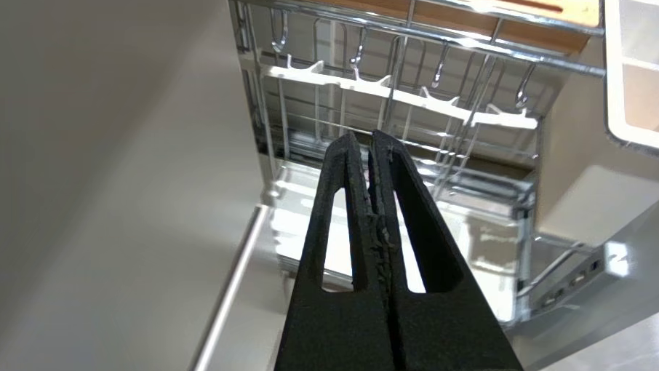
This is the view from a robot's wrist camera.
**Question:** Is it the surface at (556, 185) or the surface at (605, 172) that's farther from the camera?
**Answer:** The surface at (556, 185).

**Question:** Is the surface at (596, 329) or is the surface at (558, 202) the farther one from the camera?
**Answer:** I think the surface at (596, 329).

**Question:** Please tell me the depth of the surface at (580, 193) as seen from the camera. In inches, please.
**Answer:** Roughly 14.9 inches.

